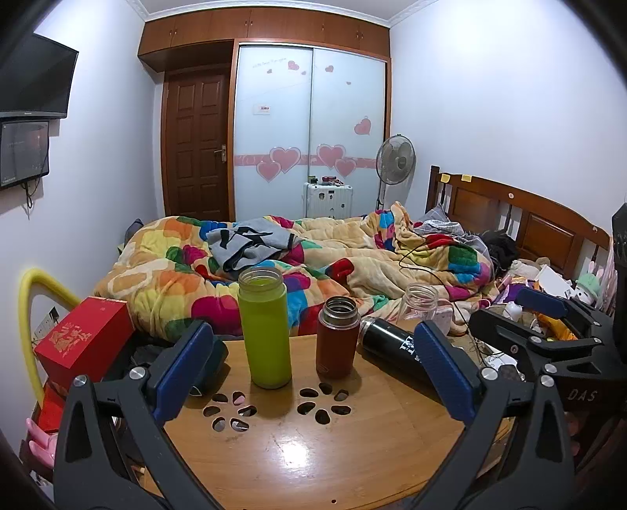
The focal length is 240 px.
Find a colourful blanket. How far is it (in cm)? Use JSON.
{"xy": [171, 282], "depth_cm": 56.5}
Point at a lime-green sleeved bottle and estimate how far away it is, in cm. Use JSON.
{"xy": [262, 296], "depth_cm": 26.8}
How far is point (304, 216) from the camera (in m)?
2.178
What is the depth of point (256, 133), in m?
1.960
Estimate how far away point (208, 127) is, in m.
2.281
